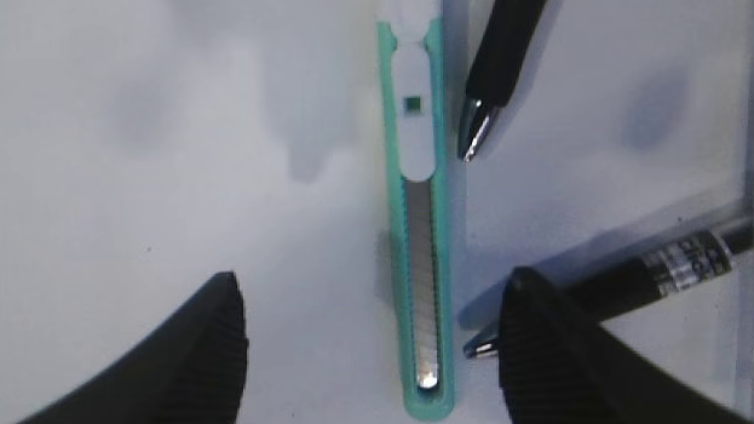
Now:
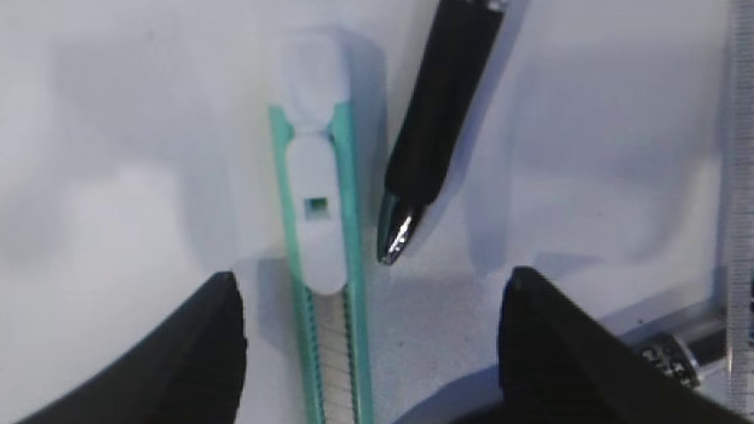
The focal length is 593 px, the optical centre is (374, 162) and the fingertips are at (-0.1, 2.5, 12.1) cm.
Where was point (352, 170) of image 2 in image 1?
[442, 74]
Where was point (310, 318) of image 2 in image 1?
[403, 203]
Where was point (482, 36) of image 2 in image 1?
out of view
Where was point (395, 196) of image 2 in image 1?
[475, 101]
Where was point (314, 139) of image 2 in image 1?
[412, 49]
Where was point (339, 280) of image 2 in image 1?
[428, 170]
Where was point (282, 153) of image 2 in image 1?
[387, 61]
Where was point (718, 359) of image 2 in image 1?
[747, 249]
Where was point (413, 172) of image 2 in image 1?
[490, 79]
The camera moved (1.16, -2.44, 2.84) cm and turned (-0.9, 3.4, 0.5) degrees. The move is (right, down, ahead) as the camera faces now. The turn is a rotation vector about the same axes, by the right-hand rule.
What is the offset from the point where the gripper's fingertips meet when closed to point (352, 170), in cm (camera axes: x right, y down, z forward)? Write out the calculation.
Match in image 1: (442, 74)
Lens distortion: small
Corrected for the turn = (442, 74) rotated by (0.9, -3.4, -0.5) degrees = (406, 64)
Disparity in y = 64 - 170 = -106 px
Pixels from centre = 64 - 162 = -98 px
Depth = (focal length * move down - pixels from centre * move ahead) / disparity = (593 * (-2.44) - (-98) * 2.84) / (-106) = (-1446.92 - (-278.32)) / (-106) = -1168.6 / (-106) = 11.0 cm
Right of the camera = (x - centre x) * depth / focal length = (352 - 374) * 11.0 / 593 = -0.4 cm
Down from the camera = (y - centre y) * depth / focal length = (170 - 162) * 11.0 / 593 = 0.1 cm
From the fingertips = (right, down, depth) - fingertips = (-0.4, 0.1, 11.0) - (-0.1, 2.5, 12.1) = (-0.3, -2.4, -1.1) cm
Between the fingers? no
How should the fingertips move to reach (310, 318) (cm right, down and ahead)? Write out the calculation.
Match in image 1: (403, 203)
Lens distortion: small
Corrected for the turn = (403, 203) rotated by (0.9, -3.4, -0.5) degrees = (368, 194)
Disparity in y = 194 - 318 = -124 px
Pixels from centre = 194 - 162 = 32 px
Depth = (focal length * move down - pixels from centre * move ahead) / disparity = (593 * (-2.44) - 32 * 2.84) / (-124) = (-1446.92 - 90.88) / (-124) = -1537.8 / (-124) = 12.4 cm
Right of the camera = (x - centre x) * depth / focal length = (310 - 374) * 12.4 / 593 = -1.3 cm
Down from the camera = (y - centre y) * depth / focal length = (318 - 162) * 12.4 / 593 = 3.3 cm
From the fingertips = (right, down, depth) - fingertips = (-1.3, 3.3, 12.4) - (-0.1, 2.5, 12.1) = (-1.2, 0.8, 0.3) cm
Between the fingers? yes
